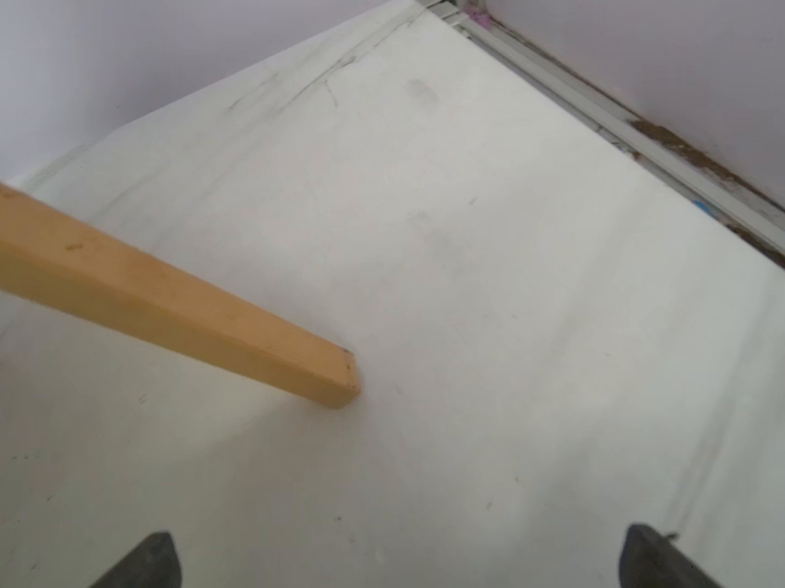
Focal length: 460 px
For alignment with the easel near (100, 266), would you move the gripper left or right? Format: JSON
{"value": "left"}
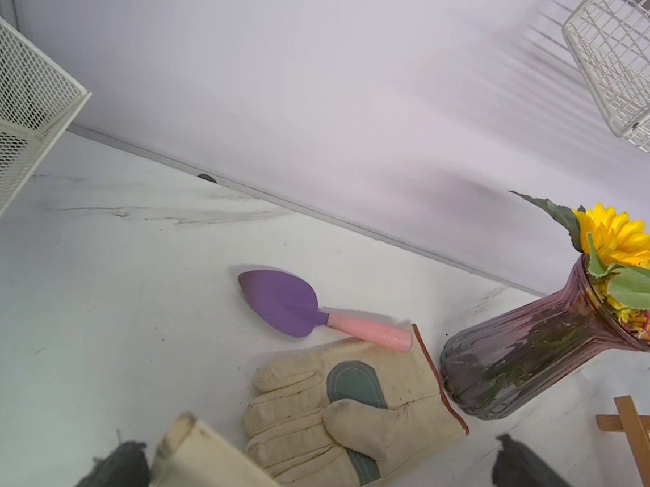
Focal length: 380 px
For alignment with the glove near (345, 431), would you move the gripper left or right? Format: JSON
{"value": "right"}
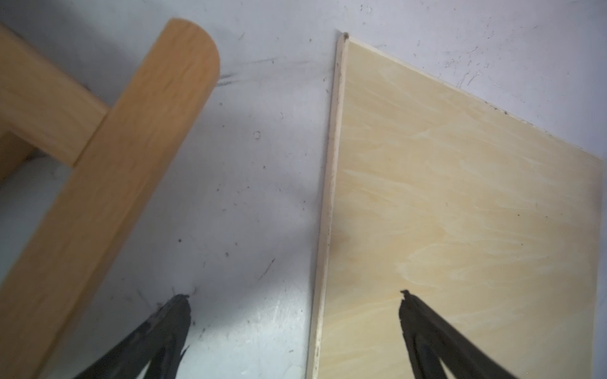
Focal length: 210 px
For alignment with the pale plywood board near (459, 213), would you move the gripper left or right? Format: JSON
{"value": "right"}
